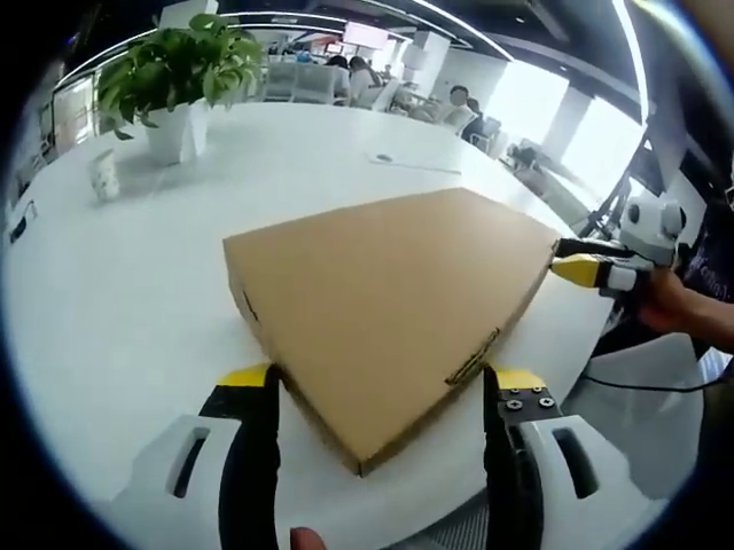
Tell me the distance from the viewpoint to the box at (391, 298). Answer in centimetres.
10.8 centimetres

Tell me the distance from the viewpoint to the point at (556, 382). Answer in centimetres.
23.7 centimetres

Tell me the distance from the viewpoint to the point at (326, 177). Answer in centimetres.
41.0 centimetres

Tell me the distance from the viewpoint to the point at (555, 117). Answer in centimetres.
324.9 centimetres

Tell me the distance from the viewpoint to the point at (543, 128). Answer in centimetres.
354.3 centimetres

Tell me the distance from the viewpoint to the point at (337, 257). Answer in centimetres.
12.7 centimetres

